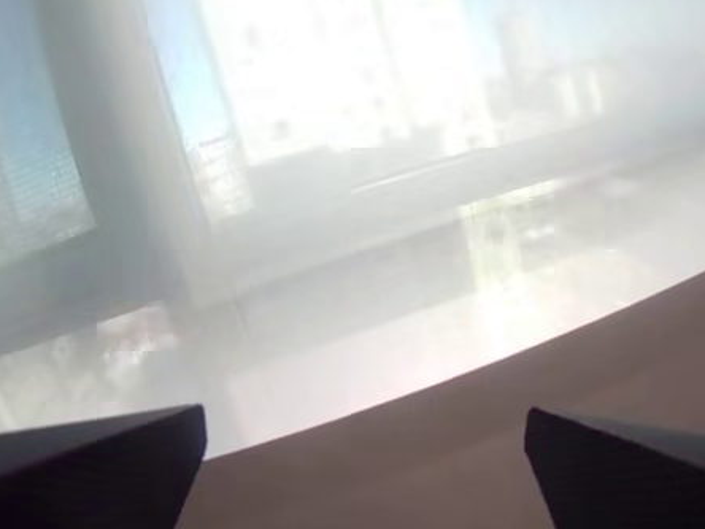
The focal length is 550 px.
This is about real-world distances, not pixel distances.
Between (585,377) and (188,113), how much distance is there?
508 mm

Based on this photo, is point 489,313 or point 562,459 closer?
point 562,459

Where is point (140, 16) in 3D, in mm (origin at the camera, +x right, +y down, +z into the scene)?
(-245, -287, 553)

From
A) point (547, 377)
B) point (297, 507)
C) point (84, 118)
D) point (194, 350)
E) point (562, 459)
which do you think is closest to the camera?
point (562, 459)

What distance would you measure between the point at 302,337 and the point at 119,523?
1.952 ft

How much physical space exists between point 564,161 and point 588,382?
1.061 feet

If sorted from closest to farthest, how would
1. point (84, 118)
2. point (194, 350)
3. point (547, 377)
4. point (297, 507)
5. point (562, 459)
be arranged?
point (562, 459) < point (297, 507) < point (547, 377) < point (84, 118) < point (194, 350)

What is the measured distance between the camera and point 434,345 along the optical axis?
69.0 centimetres

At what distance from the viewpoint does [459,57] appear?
2.054ft

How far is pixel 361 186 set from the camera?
64.0cm

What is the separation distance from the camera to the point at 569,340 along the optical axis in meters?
0.56

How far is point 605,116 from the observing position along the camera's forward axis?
67.1 centimetres

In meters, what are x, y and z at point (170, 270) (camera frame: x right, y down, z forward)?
(-0.215, 0.007, 0.623)

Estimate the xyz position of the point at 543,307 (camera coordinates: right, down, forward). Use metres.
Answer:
(0.257, 0.057, 0.704)

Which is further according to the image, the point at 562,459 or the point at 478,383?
the point at 478,383

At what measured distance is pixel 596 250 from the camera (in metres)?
0.70

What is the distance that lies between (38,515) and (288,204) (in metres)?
0.59

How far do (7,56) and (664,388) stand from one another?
0.79 metres

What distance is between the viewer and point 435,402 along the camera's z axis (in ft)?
1.72

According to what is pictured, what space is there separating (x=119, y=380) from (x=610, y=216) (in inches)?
27.09

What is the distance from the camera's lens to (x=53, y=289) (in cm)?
60.2

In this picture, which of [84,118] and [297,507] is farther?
[84,118]

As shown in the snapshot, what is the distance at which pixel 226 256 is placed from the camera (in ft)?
2.07
